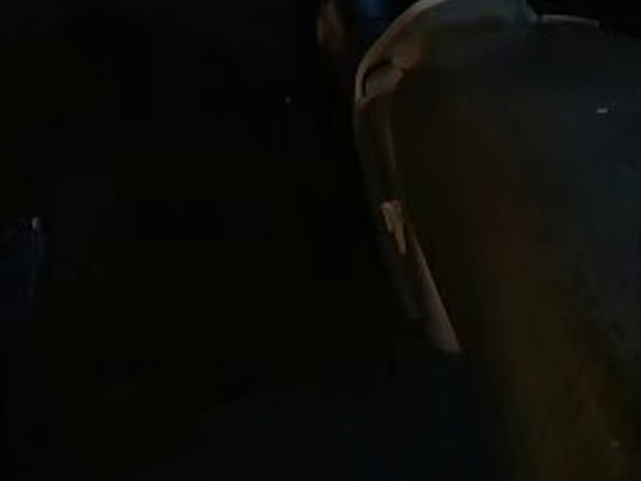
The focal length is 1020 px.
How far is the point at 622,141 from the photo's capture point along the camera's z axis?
16.0 centimetres

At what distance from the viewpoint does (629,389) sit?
4.63 inches

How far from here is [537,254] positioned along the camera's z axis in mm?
147

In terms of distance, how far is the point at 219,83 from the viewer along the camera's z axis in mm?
608

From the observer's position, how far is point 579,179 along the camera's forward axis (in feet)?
0.506

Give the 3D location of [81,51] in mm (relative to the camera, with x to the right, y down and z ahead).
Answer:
(-146, -115, 603)

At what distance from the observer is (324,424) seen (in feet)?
2.216

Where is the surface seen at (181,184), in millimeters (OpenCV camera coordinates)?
(-86, -35, 620)

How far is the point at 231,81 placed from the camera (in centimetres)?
60.9

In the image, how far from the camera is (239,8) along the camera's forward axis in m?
0.601

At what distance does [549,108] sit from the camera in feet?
0.573

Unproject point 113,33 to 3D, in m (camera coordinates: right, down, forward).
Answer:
(-0.126, -0.126, 0.604)
